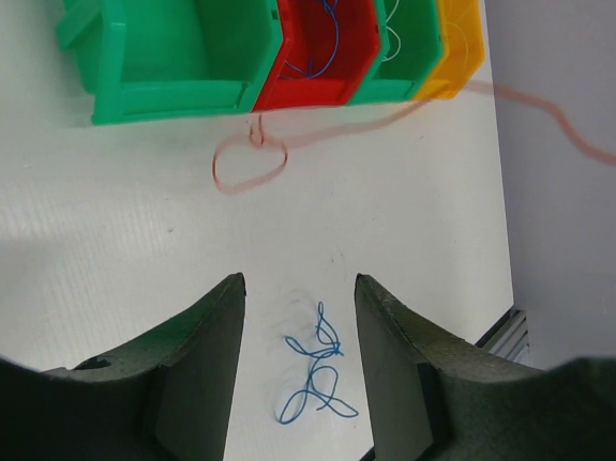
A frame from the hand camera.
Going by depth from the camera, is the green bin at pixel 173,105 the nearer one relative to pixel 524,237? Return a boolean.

True

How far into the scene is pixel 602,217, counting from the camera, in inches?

Seen from the camera, pixel 602,217 lies at a depth of 29.2 inches.

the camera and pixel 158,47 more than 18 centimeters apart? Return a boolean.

True

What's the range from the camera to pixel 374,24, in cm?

The depth of pixel 374,24 is 36.4 centimeters.

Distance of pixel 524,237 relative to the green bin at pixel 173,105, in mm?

Between the green bin at pixel 173,105 and pixel 524,237, the distance is 770 millimeters.

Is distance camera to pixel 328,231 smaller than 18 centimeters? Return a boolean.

False

